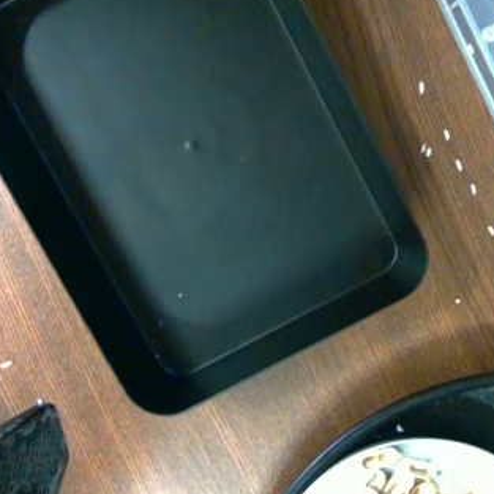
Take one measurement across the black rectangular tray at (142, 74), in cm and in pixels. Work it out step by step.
Real size ≈ 19.5 cm
Opposite edges: (20, 207), (325, 51)
Size in the image = sqrt((325 - 20)^2 + (207 - 51)^2) = 343 px
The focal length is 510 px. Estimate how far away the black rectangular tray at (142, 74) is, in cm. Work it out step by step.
Depth = focal length * real size / size in the image = 510 * 19.5 / 343 = 29.0 cm
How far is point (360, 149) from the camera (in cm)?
31.1
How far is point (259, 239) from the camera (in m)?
0.32
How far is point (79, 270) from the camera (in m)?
0.30
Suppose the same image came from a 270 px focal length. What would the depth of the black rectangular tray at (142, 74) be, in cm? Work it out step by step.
Depth = focal length * real size / size in the image = 270 * 19.5 / 343 = 15.3 cm
